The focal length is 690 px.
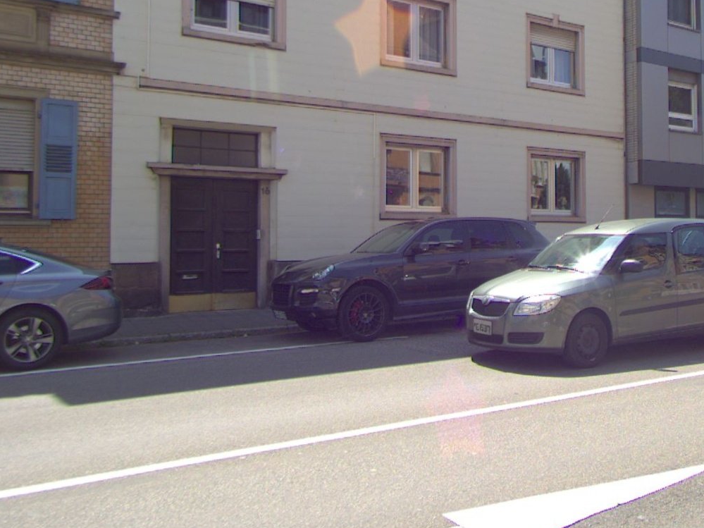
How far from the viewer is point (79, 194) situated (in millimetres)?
11822

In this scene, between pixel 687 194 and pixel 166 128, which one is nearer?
pixel 166 128

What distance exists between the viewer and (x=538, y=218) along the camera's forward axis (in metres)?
16.1

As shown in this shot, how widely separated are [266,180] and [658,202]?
11.0 metres

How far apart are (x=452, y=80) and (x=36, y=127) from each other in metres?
8.04

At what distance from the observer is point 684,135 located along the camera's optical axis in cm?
1760

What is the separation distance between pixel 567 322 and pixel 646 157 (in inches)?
453

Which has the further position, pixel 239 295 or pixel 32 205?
pixel 239 295

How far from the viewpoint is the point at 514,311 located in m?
7.76

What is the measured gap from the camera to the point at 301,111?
525 inches

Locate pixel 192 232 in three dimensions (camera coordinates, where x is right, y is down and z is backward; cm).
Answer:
(-281, -55, -1294)

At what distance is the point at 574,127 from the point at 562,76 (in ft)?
4.91

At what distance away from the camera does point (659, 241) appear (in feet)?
27.6

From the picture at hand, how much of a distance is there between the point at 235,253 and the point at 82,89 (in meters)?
3.70

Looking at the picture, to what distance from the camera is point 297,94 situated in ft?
43.4

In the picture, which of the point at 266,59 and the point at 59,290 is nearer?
the point at 59,290

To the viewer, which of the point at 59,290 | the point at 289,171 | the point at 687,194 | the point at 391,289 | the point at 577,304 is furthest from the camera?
the point at 687,194

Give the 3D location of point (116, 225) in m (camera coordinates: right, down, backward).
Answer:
(-3.83, -0.63, -12.07)

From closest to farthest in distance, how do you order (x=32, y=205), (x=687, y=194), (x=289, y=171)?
(x=32, y=205), (x=289, y=171), (x=687, y=194)

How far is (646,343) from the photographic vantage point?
8323 mm

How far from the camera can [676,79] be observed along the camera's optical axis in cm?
1786

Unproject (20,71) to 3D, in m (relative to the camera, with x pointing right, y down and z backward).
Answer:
(-5.14, -2.91, -11.43)

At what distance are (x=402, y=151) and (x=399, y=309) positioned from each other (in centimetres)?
836
